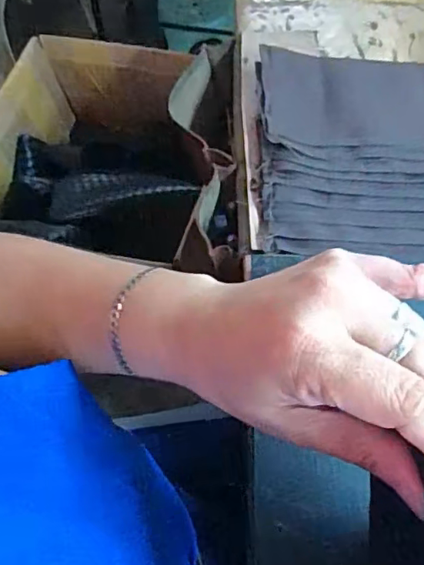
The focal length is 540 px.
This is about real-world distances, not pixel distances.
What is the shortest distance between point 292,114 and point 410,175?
0.129m

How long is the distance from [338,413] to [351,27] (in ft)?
1.891

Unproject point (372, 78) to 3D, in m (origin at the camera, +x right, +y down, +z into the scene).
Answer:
(0.173, -0.213, 0.577)

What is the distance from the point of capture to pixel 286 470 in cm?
36.3

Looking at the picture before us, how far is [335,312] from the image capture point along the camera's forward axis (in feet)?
0.590

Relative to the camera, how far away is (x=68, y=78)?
1010 millimetres

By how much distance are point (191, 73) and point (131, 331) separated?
0.441m

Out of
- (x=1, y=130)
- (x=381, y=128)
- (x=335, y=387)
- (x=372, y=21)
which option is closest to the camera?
(x=335, y=387)

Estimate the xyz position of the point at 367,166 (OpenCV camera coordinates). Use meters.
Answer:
(0.153, -0.109, 0.522)

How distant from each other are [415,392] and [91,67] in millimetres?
930

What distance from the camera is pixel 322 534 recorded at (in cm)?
34.6

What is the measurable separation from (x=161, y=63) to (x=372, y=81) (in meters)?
0.450

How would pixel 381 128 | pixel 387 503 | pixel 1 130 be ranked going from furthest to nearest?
1. pixel 1 130
2. pixel 381 128
3. pixel 387 503

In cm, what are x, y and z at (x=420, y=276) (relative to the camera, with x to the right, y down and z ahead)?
(8.4, -0.2, 20.9)

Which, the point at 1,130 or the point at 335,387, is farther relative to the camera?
the point at 1,130

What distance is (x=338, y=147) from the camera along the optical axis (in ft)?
1.739

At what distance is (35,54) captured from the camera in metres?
0.974

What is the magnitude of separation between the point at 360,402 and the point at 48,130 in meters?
0.966

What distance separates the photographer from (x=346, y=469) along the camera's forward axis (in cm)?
35.0

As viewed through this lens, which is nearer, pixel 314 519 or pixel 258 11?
pixel 314 519

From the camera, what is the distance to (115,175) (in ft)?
2.783

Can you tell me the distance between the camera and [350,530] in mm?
340
